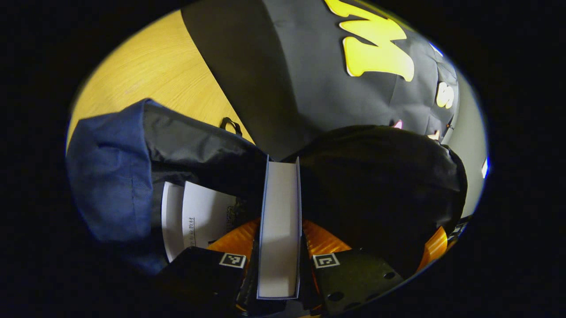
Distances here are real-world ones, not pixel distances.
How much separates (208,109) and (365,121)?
494 mm

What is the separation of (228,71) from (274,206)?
1.128 ft

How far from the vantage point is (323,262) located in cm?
6.1

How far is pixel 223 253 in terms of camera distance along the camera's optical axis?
67mm

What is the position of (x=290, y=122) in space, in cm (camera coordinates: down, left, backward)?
(-14.1, -2.9, -43.8)

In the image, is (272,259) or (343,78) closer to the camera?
(272,259)

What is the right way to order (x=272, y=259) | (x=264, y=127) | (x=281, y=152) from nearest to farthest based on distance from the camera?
(x=272, y=259)
(x=264, y=127)
(x=281, y=152)

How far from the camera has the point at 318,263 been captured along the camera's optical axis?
61 mm

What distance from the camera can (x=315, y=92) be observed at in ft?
1.122

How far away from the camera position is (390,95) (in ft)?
1.099

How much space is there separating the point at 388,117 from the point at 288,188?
533mm

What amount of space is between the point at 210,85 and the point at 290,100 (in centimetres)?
22.0

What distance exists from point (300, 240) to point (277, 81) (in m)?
0.367

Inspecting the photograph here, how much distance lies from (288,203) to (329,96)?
0.373 metres

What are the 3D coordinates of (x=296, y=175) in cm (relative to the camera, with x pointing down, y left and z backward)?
(1.7, -1.5, -14.2)

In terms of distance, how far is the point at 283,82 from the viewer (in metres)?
0.307

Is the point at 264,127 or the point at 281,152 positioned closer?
the point at 264,127

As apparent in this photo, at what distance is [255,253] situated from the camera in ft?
0.270

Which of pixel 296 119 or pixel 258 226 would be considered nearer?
pixel 258 226

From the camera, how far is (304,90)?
335mm

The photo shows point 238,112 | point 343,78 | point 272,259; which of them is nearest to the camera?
point 272,259

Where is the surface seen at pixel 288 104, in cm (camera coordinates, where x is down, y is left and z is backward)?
(-18.5, -2.1, -37.4)

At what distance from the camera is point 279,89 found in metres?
0.327
